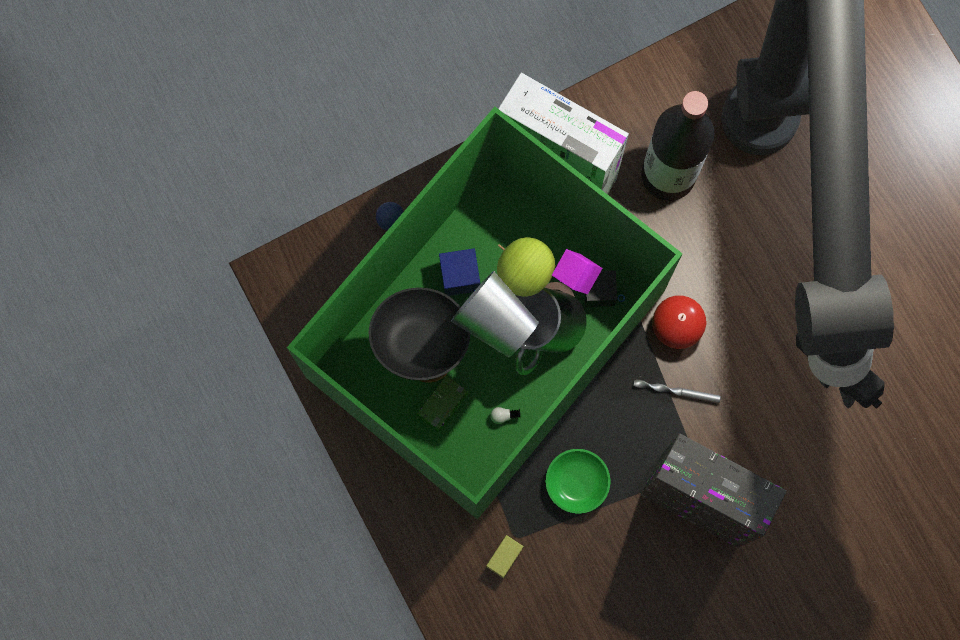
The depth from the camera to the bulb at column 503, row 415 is 7.2 feet.
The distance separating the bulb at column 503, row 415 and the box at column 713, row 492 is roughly 1.1 feet.
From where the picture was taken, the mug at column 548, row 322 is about 7.3 feet away.
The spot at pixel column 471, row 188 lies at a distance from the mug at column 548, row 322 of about 0.7 feet.
